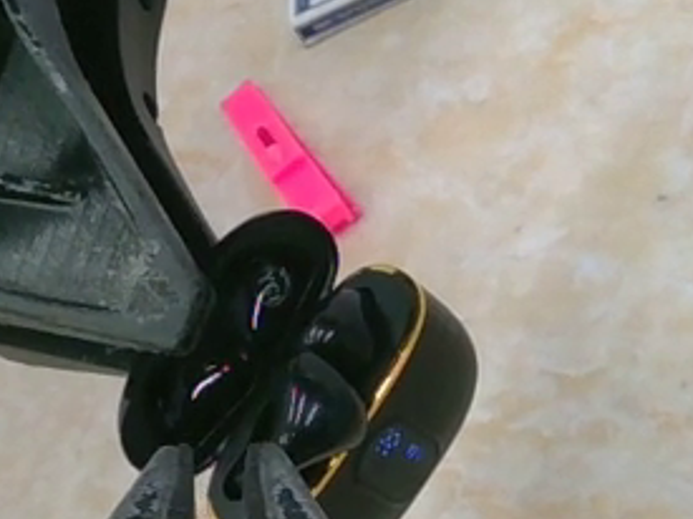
### Give the range difference of the spot at pixel x=81, y=464 relative to the spot at pixel x=351, y=326.
approx. 372 millimetres

### Less than 200 millimetres from the camera: is that where the spot at pixel x=303, y=490 is? (Y/N)
Y

### Need depth of the spot at pixel x=172, y=414 from the camera.
approx. 188 millimetres

### Camera distance of the spot at pixel x=676, y=507?
approx. 393 millimetres

### How far from the camera would you say the spot at pixel x=263, y=21 is?
approx. 724 millimetres

### How far from the camera would you say the spot at pixel x=623, y=91 is?
approx. 529 millimetres

